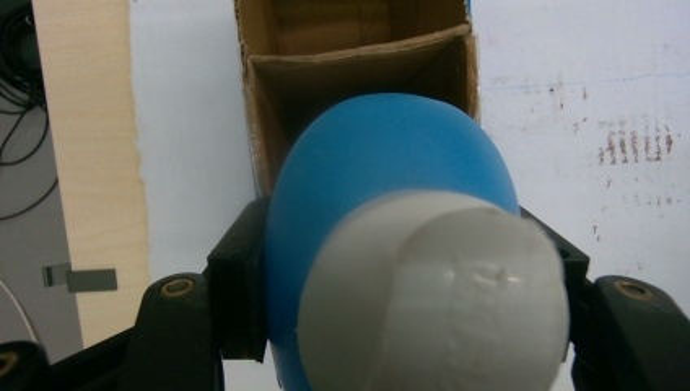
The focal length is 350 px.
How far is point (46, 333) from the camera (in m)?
1.017
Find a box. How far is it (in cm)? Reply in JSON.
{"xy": [406, 57], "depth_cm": 17.0}
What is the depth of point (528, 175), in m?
0.325
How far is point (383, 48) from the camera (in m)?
0.152
